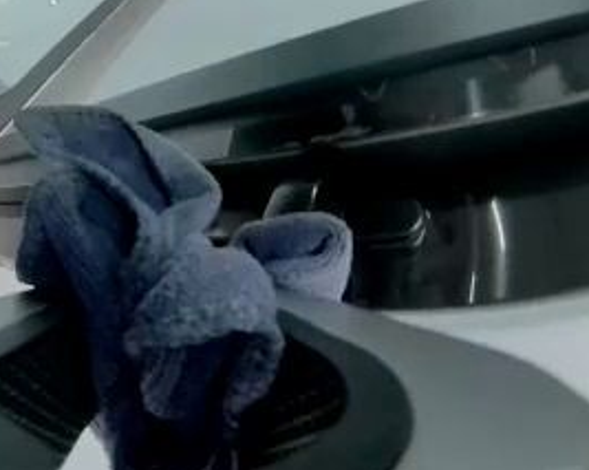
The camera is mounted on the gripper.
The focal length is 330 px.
> Okay, how far behind the surface at x=120, y=159 does the surface at x=473, y=89 sit (cm)? Just the number.
9
> Camera-to-crumpled dark blue terry cloth at pixel x=166, y=325 range (cm)? Just the number.
8
> Give me the range from the camera to the surface at x=453, y=142. Measure in cm. Just the number.
18
